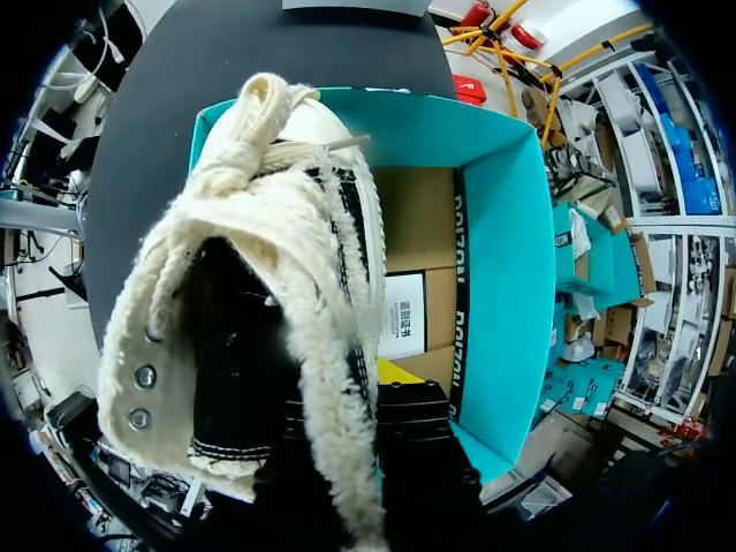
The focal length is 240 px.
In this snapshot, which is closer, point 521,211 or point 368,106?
point 368,106

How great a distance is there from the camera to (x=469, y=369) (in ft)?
0.968

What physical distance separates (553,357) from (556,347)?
74mm

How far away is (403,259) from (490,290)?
114mm

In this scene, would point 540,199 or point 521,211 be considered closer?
point 540,199

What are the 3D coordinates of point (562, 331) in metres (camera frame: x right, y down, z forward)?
(1.201, 0.347, 1.114)

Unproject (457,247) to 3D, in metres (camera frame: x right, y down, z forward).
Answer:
(0.119, -0.038, 0.306)

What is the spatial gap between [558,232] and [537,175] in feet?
3.005

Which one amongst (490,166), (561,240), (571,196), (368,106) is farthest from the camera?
(571,196)

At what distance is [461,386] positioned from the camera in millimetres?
308

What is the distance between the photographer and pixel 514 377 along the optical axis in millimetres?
221

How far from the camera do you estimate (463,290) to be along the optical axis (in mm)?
302

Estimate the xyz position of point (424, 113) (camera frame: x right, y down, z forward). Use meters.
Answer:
(0.045, -0.130, 0.159)

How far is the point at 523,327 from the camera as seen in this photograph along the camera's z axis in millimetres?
212

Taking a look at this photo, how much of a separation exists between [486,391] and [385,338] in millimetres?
156

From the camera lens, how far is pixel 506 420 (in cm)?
22.5

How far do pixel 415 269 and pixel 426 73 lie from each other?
333mm

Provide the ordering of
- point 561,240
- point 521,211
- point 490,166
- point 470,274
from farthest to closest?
point 561,240
point 470,274
point 490,166
point 521,211

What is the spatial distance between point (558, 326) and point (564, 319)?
0.275 ft

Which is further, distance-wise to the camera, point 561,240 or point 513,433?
point 561,240

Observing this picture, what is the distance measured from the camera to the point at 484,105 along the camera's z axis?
1.161 meters

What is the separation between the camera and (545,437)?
1106mm

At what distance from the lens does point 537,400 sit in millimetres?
188
